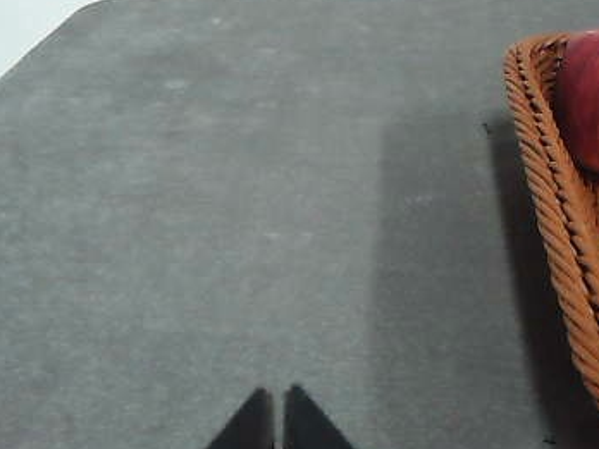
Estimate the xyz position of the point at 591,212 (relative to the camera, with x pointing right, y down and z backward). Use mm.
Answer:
(134, -6, -364)

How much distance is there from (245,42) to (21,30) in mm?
266

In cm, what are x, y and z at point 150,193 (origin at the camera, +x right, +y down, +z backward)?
(-7.9, -1.7, -41.4)

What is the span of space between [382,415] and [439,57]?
1.175ft

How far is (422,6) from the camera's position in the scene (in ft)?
2.236

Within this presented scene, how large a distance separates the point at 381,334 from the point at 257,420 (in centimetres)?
20.9

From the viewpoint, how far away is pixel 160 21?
2.230ft

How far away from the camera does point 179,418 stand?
27.9 cm

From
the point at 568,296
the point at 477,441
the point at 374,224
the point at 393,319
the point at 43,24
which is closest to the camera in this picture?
the point at 568,296

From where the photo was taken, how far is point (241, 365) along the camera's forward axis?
0.986ft

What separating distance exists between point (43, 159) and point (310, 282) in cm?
19.7

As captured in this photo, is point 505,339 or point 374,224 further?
point 374,224

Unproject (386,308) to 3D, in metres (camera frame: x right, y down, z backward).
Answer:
(0.036, 0.035, -0.328)

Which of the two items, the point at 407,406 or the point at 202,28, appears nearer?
the point at 407,406

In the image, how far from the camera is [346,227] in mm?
381

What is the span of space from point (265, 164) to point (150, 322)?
144mm

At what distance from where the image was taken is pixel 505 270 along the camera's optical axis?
348 mm

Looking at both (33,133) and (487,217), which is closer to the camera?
(487,217)

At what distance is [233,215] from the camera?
39.3cm

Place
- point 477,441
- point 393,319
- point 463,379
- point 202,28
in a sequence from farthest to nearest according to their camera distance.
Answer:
point 202,28, point 393,319, point 463,379, point 477,441

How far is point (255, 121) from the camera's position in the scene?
48.9 cm

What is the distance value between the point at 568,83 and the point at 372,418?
19.9cm

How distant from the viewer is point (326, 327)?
318 mm
